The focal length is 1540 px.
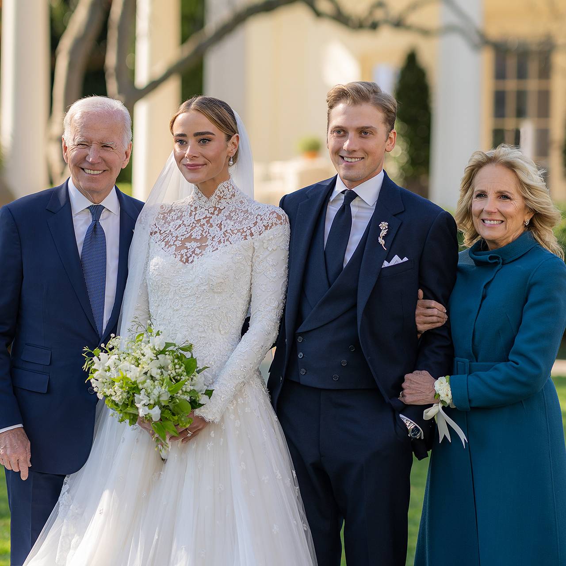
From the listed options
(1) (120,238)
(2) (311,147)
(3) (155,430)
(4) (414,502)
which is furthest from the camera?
(2) (311,147)

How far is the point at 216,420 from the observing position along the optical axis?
6945mm

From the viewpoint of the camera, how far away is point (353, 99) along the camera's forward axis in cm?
711

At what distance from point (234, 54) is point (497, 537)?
24.1 m

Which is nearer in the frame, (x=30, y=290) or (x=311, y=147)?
(x=30, y=290)

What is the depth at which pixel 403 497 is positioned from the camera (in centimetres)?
698

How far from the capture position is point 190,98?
7.46 m

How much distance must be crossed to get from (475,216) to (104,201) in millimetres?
1855

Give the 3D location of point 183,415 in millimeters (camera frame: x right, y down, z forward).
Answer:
(-420, 563, 6512)

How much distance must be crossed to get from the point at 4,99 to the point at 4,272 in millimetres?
18282

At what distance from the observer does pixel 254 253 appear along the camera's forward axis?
7254mm

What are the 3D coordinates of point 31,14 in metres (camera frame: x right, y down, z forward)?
(-4.04, -4.31, 24.69)

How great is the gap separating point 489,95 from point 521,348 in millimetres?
26260

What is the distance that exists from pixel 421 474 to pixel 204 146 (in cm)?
570

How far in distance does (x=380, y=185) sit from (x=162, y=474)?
5.57ft

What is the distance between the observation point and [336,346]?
22.6 ft

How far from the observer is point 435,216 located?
7004 millimetres

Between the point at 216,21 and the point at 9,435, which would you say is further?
the point at 216,21

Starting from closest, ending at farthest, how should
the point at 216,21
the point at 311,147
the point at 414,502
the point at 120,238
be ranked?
the point at 120,238 < the point at 414,502 < the point at 216,21 < the point at 311,147

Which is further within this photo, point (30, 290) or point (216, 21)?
point (216, 21)

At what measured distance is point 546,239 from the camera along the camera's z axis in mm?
7117

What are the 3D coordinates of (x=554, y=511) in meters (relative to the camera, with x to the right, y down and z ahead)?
(1.17, 0.99, 6.63)

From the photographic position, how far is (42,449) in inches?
285
